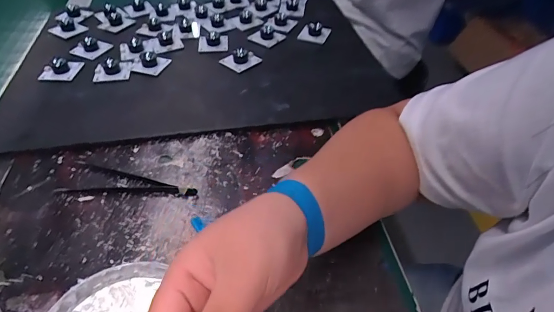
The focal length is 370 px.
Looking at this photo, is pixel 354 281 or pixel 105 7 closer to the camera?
pixel 354 281

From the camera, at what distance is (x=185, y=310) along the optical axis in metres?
0.173

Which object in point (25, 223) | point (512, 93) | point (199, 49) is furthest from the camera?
point (199, 49)

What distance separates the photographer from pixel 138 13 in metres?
0.629

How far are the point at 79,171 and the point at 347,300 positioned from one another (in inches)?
11.23

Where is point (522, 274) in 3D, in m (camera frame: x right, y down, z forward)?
(0.158, 0.077, 0.237)

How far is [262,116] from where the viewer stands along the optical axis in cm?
42.1

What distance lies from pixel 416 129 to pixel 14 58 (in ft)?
1.847

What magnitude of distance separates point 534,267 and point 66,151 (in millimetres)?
423

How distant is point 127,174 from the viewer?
0.365m

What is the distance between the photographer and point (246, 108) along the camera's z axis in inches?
16.97

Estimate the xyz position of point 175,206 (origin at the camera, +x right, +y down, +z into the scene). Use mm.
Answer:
(-95, 47, 342)

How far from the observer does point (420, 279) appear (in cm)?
48.9

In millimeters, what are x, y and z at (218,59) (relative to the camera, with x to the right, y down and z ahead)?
(-84, -139, 527)

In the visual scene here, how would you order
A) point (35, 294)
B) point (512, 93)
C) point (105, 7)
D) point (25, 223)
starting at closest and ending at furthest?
point (512, 93) → point (35, 294) → point (25, 223) → point (105, 7)

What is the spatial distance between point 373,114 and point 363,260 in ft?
0.425

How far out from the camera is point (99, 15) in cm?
60.8

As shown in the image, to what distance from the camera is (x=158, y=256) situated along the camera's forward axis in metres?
0.308

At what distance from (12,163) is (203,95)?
21.1 centimetres

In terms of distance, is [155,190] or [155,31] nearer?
[155,190]

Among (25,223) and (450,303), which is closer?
(25,223)

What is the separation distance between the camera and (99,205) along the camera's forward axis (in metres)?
0.342

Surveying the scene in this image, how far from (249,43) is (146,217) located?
1.124 feet
